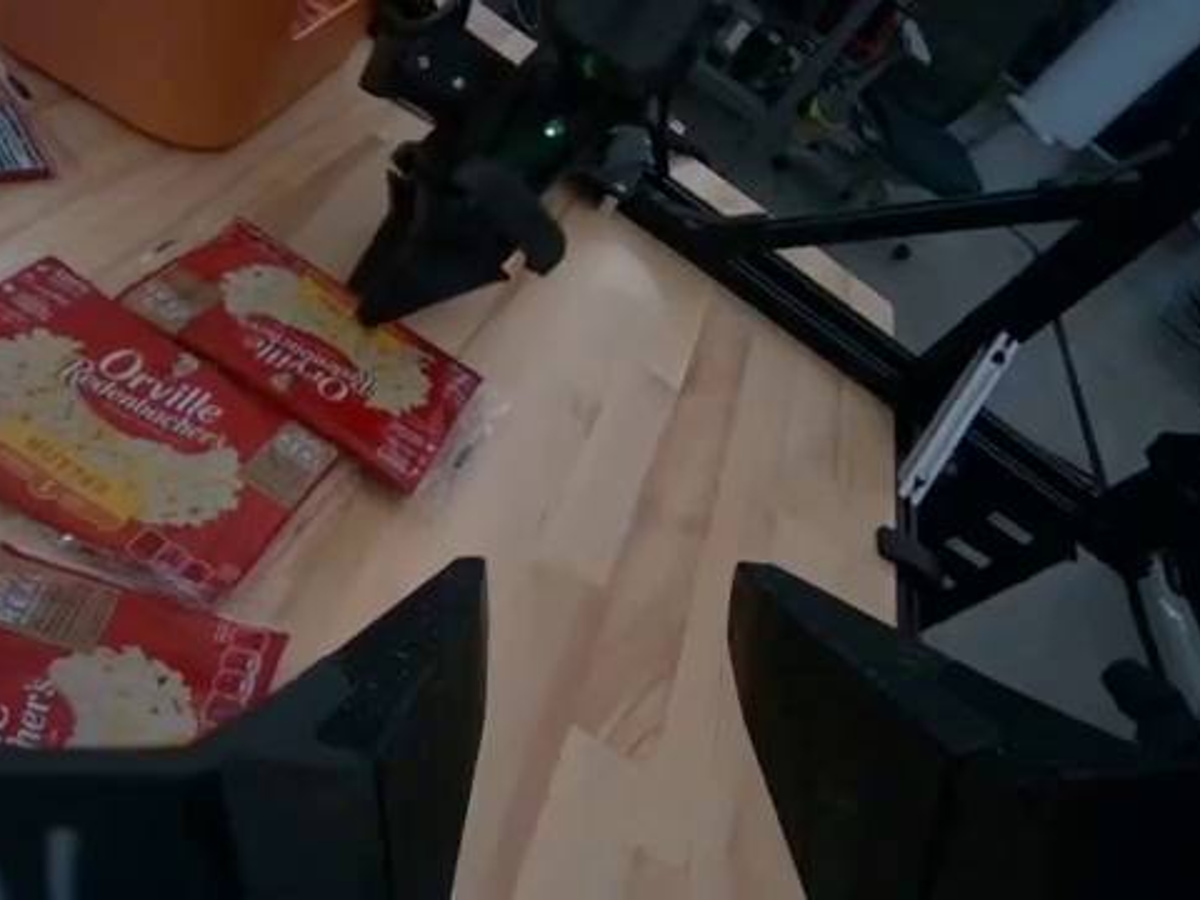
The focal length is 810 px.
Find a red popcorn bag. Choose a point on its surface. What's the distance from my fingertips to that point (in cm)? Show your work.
Where the fingertips would meet: pixel (618, 598), depth ≈ 11.0 cm
Red popcorn bag: pixel (256, 311), depth ≈ 40.3 cm
Ahead = object depth - fingertip depth = 40.3 - 11.0 = 29.3 cm
Right of the fingertips ≈ -15.3 cm
Down from the fingertips ≈ -9.2 cm
Straight-line distance = √(ahead² + right² + down²) = √(29.3² + (-15.3)² + (-9.2)²) = 34.3 cm
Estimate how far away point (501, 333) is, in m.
0.510
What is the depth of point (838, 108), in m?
3.427
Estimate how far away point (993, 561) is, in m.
0.768
